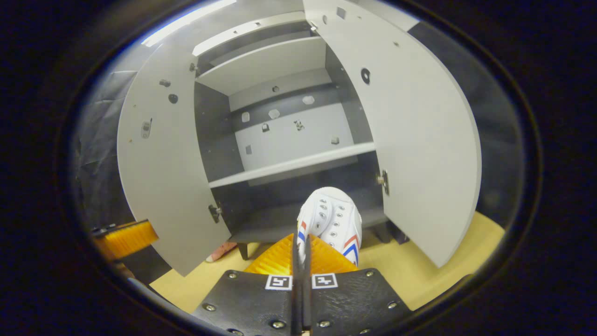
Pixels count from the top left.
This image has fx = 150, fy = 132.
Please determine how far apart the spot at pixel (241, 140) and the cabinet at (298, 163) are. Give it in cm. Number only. 43.0
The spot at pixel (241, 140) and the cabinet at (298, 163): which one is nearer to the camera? cabinet at (298, 163)
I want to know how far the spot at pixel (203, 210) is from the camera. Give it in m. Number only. 0.322
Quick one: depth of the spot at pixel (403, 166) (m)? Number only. 0.208
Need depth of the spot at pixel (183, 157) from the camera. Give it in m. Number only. 0.294
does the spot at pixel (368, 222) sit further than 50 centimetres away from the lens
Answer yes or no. no
